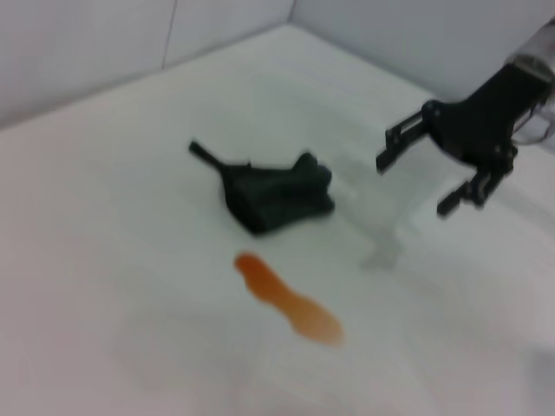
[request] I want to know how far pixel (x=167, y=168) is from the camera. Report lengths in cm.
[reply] 51.1 centimeters
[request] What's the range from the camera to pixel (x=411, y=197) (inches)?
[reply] 24.4 inches
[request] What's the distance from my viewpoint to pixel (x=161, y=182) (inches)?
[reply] 19.3 inches
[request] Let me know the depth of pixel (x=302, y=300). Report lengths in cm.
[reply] 43.2 centimeters
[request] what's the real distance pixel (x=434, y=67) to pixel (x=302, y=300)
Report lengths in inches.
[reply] 24.0 inches
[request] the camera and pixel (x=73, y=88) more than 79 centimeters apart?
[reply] no
